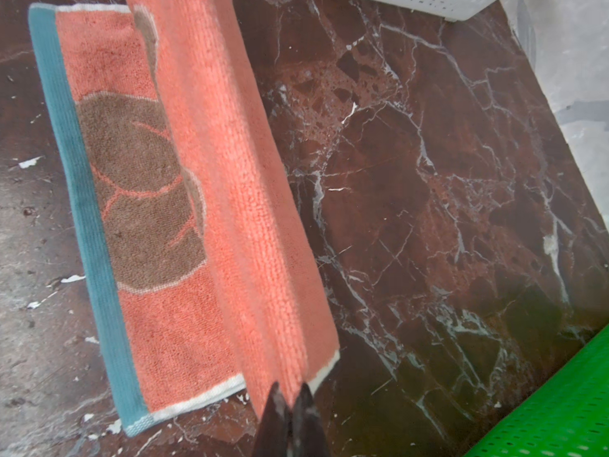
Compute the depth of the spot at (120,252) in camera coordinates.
About 0.164 m
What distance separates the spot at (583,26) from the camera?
About 0.360 m
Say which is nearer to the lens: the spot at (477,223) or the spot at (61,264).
The spot at (61,264)
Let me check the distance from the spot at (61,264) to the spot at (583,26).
About 0.569 m
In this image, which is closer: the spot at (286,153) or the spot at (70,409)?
The spot at (70,409)
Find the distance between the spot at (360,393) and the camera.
About 0.199 m
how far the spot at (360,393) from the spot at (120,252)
About 0.183 m
